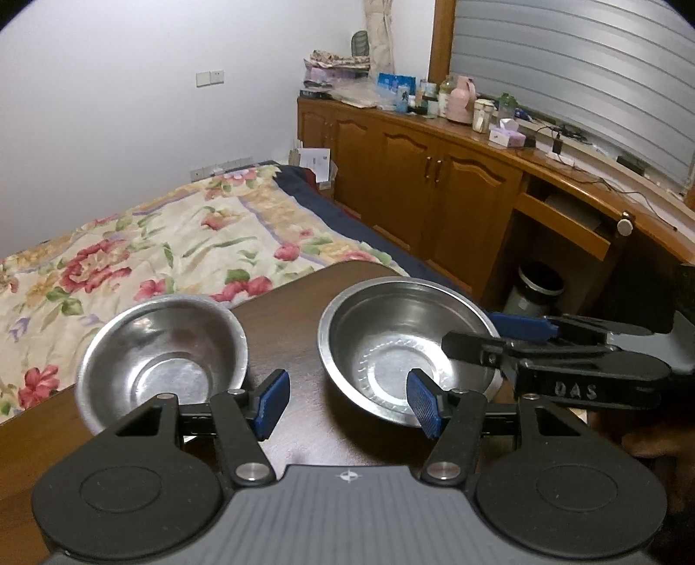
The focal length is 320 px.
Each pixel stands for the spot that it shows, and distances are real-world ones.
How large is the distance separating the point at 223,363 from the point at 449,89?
64.99 inches

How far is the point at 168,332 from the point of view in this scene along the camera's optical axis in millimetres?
223

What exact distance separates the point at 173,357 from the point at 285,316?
10.4 centimetres

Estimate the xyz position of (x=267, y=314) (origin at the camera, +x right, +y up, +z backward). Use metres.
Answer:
(-0.073, -0.011, -0.277)

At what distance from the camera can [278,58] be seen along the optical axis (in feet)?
5.05

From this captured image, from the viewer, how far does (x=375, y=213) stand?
1669 mm

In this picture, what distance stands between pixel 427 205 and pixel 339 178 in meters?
0.65

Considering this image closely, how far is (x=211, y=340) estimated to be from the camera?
22.5cm

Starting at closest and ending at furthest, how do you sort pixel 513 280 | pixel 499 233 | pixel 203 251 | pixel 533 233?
1. pixel 203 251
2. pixel 499 233
3. pixel 533 233
4. pixel 513 280

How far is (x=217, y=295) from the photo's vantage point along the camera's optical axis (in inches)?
27.77

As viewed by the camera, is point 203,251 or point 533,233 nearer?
point 203,251

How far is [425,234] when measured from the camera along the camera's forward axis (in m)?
1.44

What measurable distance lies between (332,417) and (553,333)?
17.3 cm

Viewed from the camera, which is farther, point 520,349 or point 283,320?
point 283,320

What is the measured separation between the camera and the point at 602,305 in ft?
1.72

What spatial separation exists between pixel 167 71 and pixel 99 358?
1.84m

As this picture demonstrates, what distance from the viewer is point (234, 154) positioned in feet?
5.86

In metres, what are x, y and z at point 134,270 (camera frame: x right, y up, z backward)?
(-0.595, 0.085, -0.740)

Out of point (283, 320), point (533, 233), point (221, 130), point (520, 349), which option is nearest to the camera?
point (520, 349)

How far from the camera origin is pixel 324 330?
210 mm

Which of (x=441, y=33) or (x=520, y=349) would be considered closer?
(x=520, y=349)

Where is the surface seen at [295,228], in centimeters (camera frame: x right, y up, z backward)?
(-16.5, 21.5, -93.3)

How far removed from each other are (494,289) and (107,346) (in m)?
1.40
